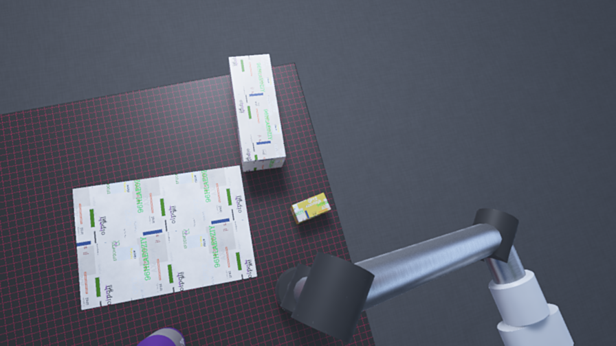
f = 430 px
### Is the box near (256, 112) more than 1000 mm from where the picture was taken? Write 1 for yes and 0 for no.
0

### Is the surface at (101, 279) further back in the scene than the surface at (354, 254)? Write 1 for yes and 0 for no.
0

### What is the depth value of the surface at (139, 260)?
754 mm

### What is the distance between the camera and the surface at (320, 121)?
1580 mm

